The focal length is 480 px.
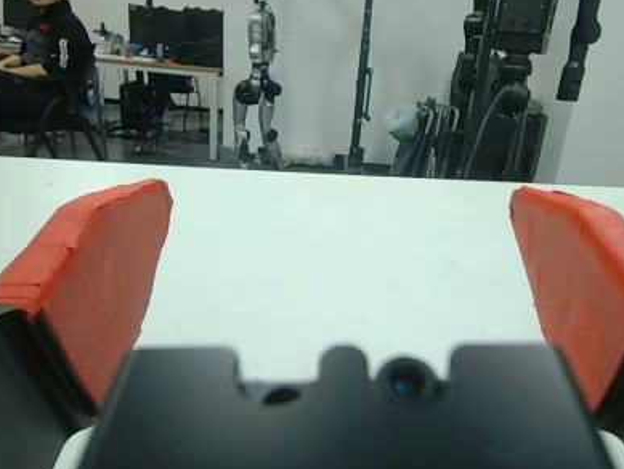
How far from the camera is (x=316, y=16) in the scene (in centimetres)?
274.4

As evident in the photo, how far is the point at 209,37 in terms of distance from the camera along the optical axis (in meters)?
3.547

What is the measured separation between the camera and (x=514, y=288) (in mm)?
380

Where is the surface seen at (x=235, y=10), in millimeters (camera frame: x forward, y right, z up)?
(2808, -437, 1278)

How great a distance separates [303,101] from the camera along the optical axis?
114.26 inches

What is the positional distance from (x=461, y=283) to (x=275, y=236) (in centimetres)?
18.4

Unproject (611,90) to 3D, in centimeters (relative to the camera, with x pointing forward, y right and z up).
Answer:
(205.5, 132.4, 63.4)

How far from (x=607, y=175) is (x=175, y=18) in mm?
2994

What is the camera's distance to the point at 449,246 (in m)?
0.471

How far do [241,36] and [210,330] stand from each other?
2.829 m

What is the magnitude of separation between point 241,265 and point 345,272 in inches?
3.39

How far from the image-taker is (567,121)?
210.6 cm

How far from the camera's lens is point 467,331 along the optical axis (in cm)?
30.5

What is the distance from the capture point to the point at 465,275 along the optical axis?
0.403m

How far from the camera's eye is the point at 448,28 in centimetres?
272.1

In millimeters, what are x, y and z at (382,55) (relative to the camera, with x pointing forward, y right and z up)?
(2808, 413, 1043)
